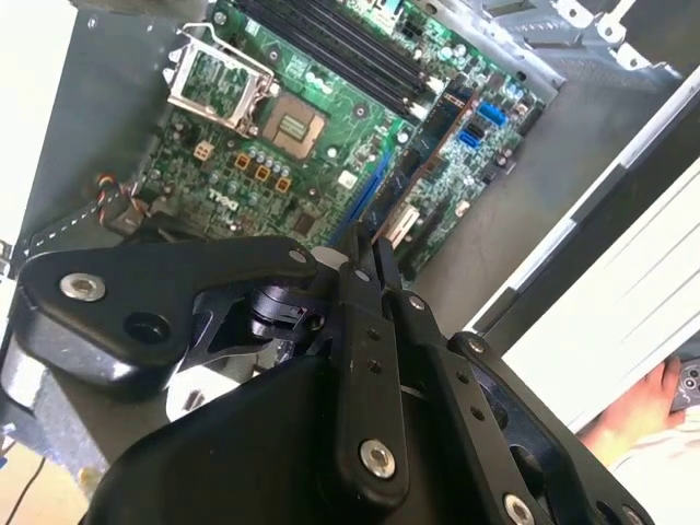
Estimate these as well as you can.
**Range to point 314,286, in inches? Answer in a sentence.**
The distance between the lens and point 314,286 is 4.6 inches.

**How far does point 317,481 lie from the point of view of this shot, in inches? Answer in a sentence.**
The image puts point 317,481 at a depth of 2.5 inches.

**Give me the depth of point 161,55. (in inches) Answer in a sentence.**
The distance between the lens and point 161,55 is 11.2 inches.

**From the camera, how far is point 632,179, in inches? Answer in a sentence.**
Point 632,179 has a depth from the camera of 7.8 inches.

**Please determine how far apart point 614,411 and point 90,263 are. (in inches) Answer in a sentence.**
The distance from point 614,411 to point 90,263 is 35.8 inches.

